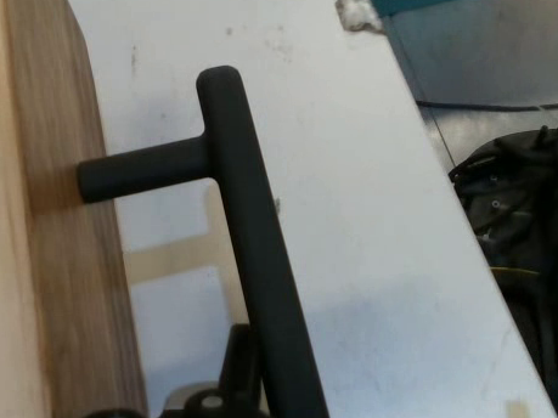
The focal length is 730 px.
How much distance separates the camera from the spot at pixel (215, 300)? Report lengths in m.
Estimated at 0.27 m.
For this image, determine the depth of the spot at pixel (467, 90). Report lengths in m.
Close to 0.97 m.
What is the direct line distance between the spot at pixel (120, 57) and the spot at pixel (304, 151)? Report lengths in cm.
Roughly 9 cm.
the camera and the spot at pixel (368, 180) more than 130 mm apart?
yes
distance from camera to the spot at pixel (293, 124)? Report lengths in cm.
30 cm or so.
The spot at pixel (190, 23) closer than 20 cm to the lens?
no
